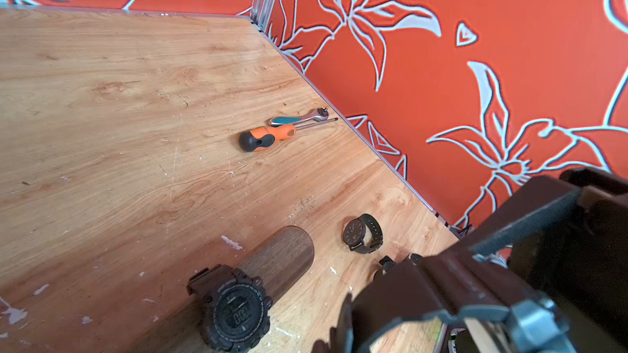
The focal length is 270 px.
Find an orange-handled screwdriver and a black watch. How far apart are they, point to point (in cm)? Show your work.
Orange-handled screwdriver: at (256, 139), depth ≈ 40.6 cm
Black watch: at (354, 231), depth ≈ 41.4 cm
Offset across the image ≈ 19.8 cm
Depth offset = 41.4 - 40.6 = 0.8 cm
Total distance = √(offset across the image² + depth offset²) = √(19.8² + 0.8²) = 19.8 cm
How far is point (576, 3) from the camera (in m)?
0.43
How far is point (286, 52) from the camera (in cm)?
72.9
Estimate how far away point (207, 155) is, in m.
0.38
